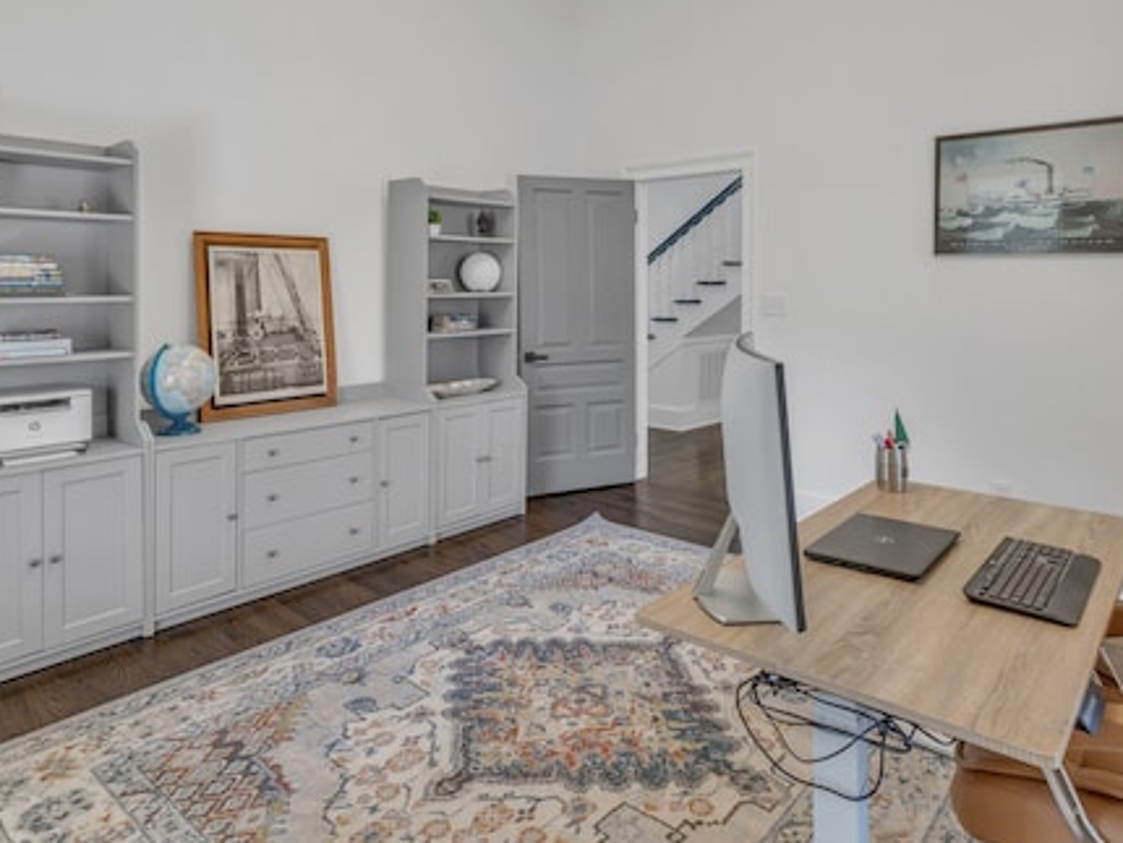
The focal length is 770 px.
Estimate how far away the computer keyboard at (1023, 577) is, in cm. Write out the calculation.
Opposite edges: (979, 565), (1091, 594)
Actual size ~ 24.0 cm
Apparent size = sqrt((1091 - 979)**2 + (594 - 565)**2) = 116 px
Distance from the camera = focal length * actual size / apparent size = 770 * 24.0 / 116 = 159.3 cm
